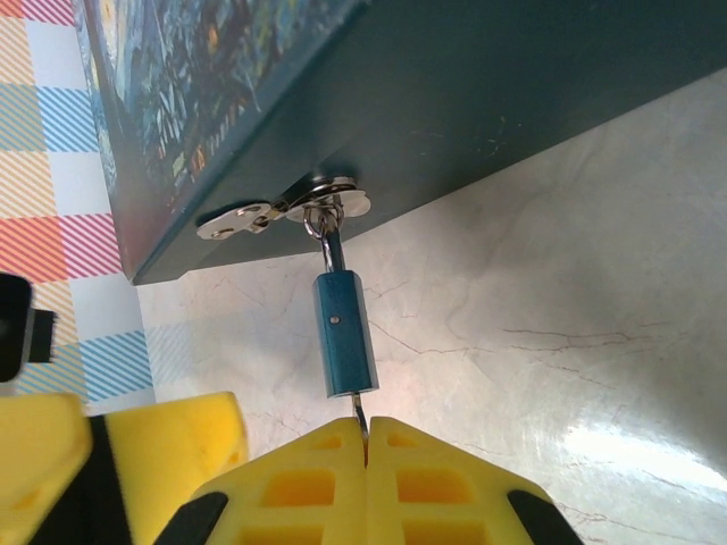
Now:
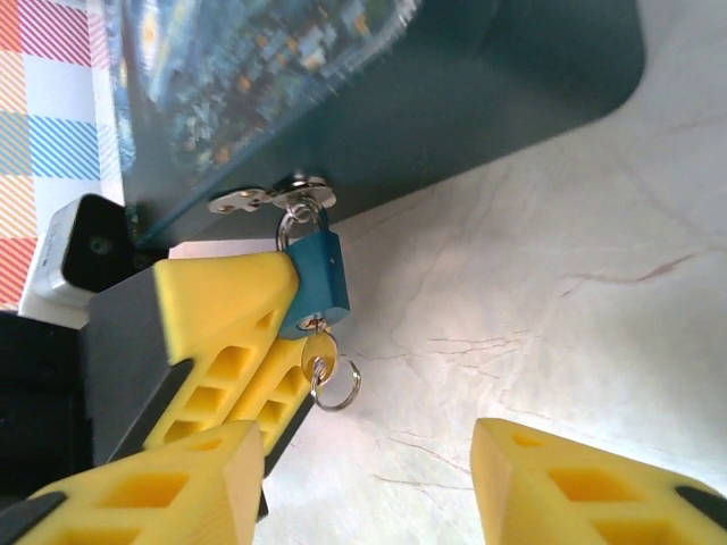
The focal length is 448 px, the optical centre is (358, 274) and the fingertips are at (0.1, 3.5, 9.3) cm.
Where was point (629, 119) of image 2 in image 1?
out of view
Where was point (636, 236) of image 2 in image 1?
out of view
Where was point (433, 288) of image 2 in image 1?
[508, 264]
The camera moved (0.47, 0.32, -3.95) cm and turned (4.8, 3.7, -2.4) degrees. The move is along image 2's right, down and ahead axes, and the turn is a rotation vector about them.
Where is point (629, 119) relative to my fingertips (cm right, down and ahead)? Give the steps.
Same point in image 1: out of view, so can't triangulate
Depth by eye ≈ 10.4 cm
Right of the camera = (x − centre x) × depth ÷ focal length = (629 − 358) × 10.4 ÷ 448 = 6.3 cm
Down from the camera = (y − centre y) × depth ÷ focal length = (119 − 274) × 10.4 ÷ 448 = -3.6 cm
Offset = (right, down, depth) − fingertips = (6.3, -3.6, 10.4) − (0.1, 3.5, 9.3) = (6.2, -7.1, 1.1) cm
Would the fingertips close on that exact spot? no
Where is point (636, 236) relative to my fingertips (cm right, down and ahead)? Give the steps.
Same point in image 1: out of view, so can't triangulate
Depth by eye ≈ 10.5 cm
Right of the camera = (x − centre x) × depth ÷ focal length = (636 − 358) × 10.5 ÷ 448 = 6.5 cm
Down from the camera = (y − centre y) × depth ÷ focal length = (236 − 274) × 10.5 ÷ 448 = -0.9 cm
Offset = (right, down, depth) − fingertips = (6.5, -0.9, 10.5) − (0.1, 3.5, 9.3) = (6.4, -4.4, 1.2) cm
Would the fingertips close on that exact spot? no
